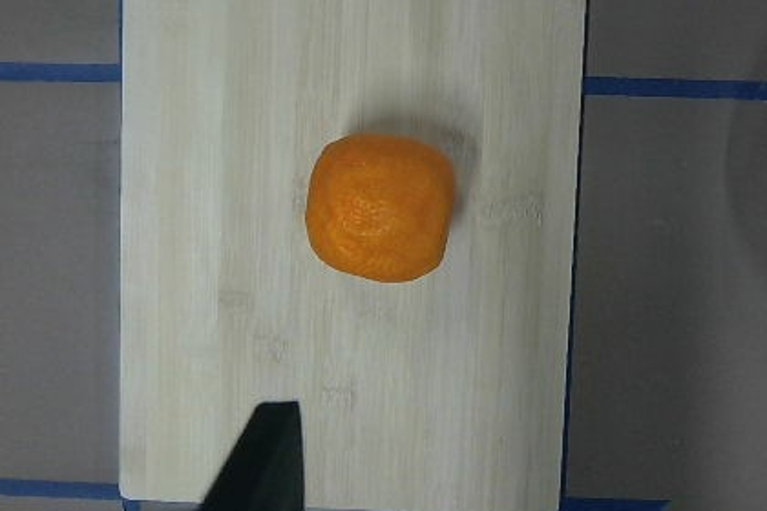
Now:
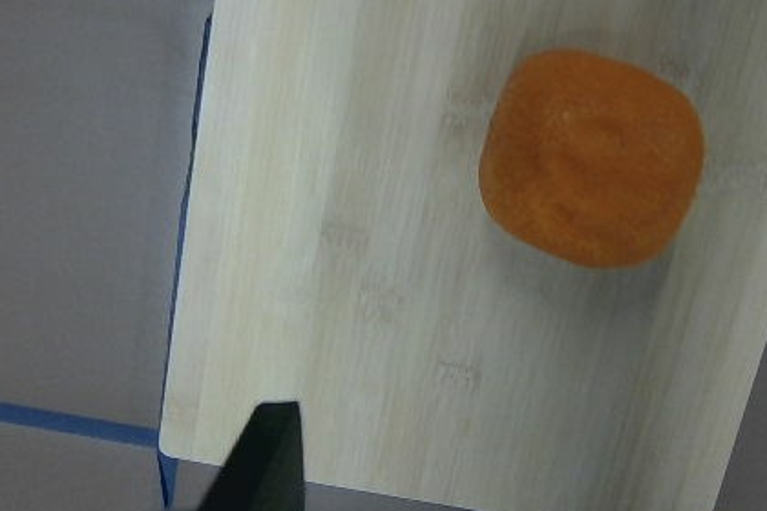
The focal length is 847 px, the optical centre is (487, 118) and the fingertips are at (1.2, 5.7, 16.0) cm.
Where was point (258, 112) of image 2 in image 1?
[162, 218]
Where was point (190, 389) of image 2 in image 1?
[138, 441]
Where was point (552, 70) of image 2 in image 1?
[338, 149]
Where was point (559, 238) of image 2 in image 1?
[355, 260]
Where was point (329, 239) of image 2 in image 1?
[225, 304]
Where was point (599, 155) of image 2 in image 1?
[369, 198]
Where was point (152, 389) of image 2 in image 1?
[111, 449]
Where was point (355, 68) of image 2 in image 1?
[225, 174]
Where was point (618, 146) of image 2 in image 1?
[381, 190]
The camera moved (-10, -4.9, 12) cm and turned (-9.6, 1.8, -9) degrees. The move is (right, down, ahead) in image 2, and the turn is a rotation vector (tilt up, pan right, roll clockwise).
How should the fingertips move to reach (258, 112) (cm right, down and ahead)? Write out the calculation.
In image 1: (162, 218)
Lens distortion: small
With the camera's turn undone = (162, 218) rotated by (9.6, -1.8, 9) degrees = (131, 22)
Parallax in x = 131 − 258 = -127 px
Pixels from centre = 131 − 487 = -356 px
Depth = (focal length × move right − pixels from centre × move ahead) / parallax = (847 × (-10) − (-356) × 12) / (-127) = (-8470 − (-4272)) / (-127) = -4198 / (-127) = 33.1 cm
Right of the camera = (x − centre x) × depth / focal length = (258 − 487) × 33.1 / 847 = -8.9 cm
Down from the camera = (y − centre y) × depth / focal length = (112 − 118) × 33.1 / 847 = -0.2 cm
Offset = (right, down, depth) − fingertips = (-8.9, -0.2, 33.1) − (1.2, 5.7, 16.0) = (-10.1, -5.9, 17.1) cm
Would the fingertips close on that exact spot? no
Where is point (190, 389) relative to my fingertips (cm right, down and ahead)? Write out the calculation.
In image 1: (138, 441)
Lens distortion: small
With the camera's turn undone = (138, 441) rotated by (9.6, -1.8, 9) degrees = (88, 233)
Parallax in y = 233 − 389 = -156 px
Pixels from centre = 233 − 118 = 115 px
Depth = (focal length × move down − pixels from centre × move ahead) / parallax = (847 × (-4.9) − 115 × 12) / (-156) = (-4150.3 − 1380) / (-156) = -5530.3 / (-156) = 35.5 cm
Right of the camera = (x − centre x) × depth / focal length = (190 − 487) × 35.5 / 847 = -12.4 cm
Down from the camera = (y − centre y) × depth / focal length = (389 − 118) × 35.5 / 847 = 11.4 cm
Offset = (right, down, depth) − fingertips = (-12.4, 11.4, 35.5) − (1.2, 5.7, 16.0) = (-13.6, 5.7, 19.5) cm
Would the fingertips close on that exact spot? no
